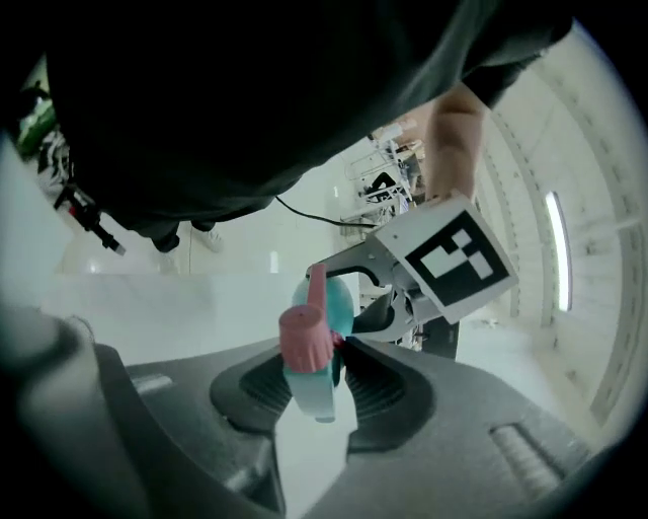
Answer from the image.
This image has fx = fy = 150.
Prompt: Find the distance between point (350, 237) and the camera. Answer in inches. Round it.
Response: 73 inches.

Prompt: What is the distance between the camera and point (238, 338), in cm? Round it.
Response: 24 centimetres.

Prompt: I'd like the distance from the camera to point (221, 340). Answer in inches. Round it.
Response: 9 inches.

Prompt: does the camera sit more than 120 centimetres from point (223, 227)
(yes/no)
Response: No.

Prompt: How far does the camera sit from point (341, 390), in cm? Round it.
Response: 44 centimetres.

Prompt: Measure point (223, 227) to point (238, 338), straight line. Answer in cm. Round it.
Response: 90 centimetres.

